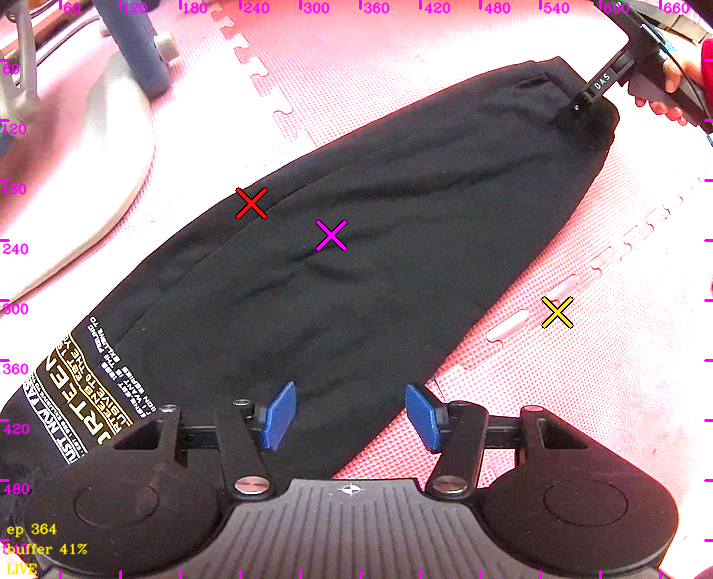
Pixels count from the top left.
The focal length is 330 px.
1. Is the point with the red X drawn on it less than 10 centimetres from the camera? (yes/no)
No
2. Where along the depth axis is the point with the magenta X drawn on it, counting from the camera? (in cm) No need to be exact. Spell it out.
Twenty-six centimetres
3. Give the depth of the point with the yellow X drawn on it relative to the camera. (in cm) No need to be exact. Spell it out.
Twenty-nine centimetres
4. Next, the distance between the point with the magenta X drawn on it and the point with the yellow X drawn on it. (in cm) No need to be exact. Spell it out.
Twenty-two centimetres
